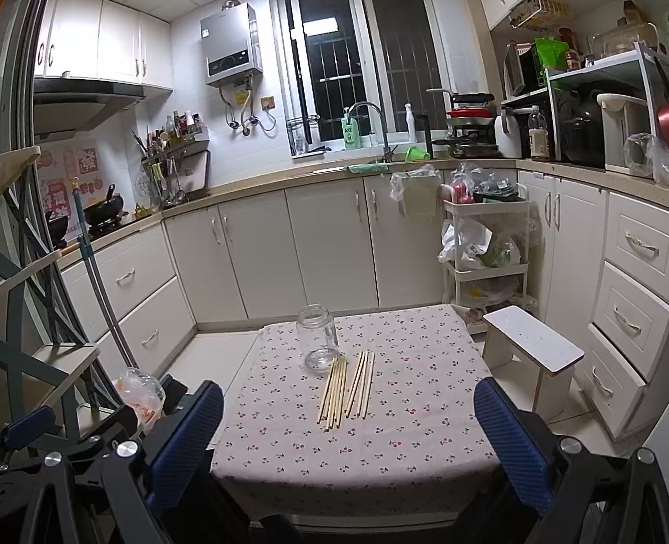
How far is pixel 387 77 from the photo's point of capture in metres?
1.747

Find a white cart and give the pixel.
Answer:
(487,253)

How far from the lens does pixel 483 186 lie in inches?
42.93

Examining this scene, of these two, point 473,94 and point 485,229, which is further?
point 473,94

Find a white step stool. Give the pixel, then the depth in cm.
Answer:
[535, 345], 76.8 cm

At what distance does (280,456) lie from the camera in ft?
1.347

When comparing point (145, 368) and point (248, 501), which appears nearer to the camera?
point (248, 501)

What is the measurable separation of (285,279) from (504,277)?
105.5 centimetres

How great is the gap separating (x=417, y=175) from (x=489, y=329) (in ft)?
2.212

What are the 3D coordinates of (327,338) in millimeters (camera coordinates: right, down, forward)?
(-15, 141, 643)

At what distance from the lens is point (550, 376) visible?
682 mm

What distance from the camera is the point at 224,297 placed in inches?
65.24

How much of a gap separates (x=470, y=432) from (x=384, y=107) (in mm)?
1969

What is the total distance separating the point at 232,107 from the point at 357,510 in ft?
7.070

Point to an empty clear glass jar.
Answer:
(318,338)

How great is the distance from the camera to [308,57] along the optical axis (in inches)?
68.91

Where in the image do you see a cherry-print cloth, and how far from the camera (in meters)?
(397, 443), 0.403 meters

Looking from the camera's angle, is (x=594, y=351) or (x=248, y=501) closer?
(x=248, y=501)

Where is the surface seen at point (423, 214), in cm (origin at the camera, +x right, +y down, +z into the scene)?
(36.9, -24.4, 124.1)

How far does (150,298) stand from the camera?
139.0 centimetres

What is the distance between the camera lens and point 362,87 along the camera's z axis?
5.911 feet
